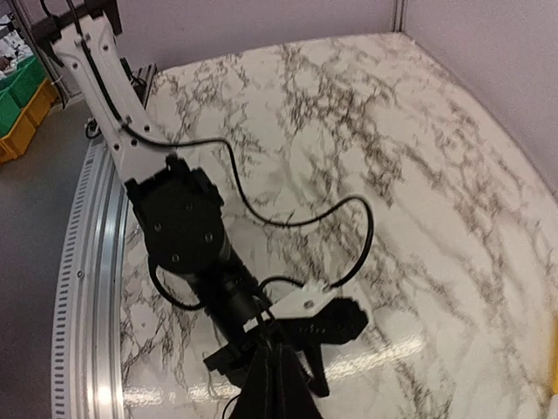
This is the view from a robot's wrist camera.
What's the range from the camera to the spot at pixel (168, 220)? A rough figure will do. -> Roughly 20 cm.
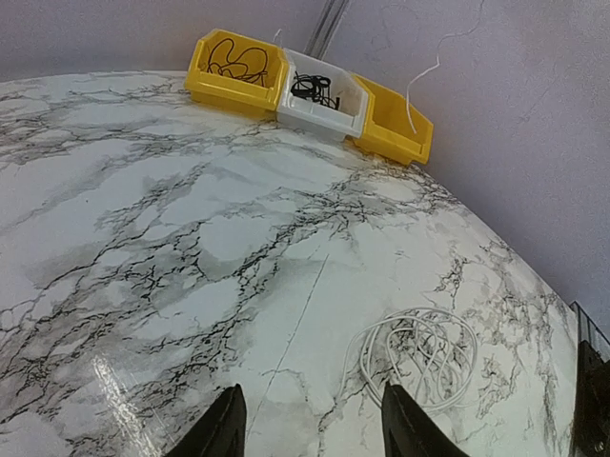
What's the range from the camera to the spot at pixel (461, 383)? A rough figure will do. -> Roughly 21 cm.
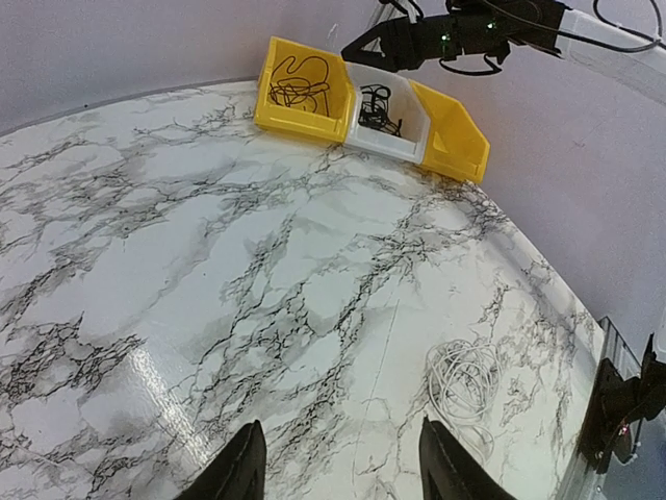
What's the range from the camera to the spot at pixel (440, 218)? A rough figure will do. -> Roughly 47 cm.
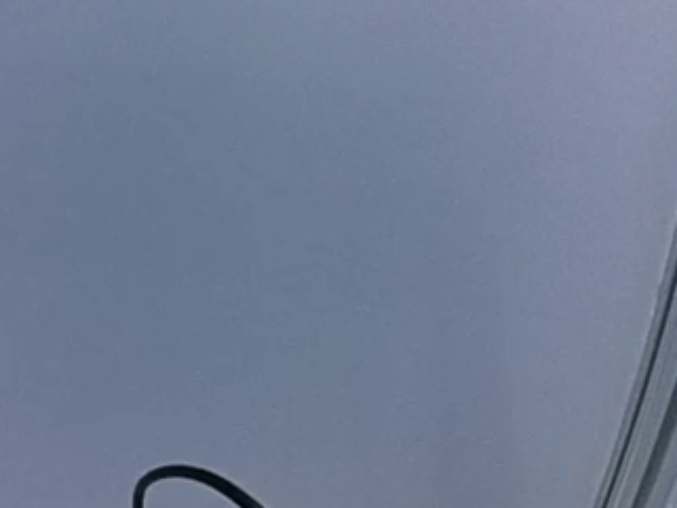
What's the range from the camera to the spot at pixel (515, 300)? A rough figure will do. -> Roughly 36 cm.
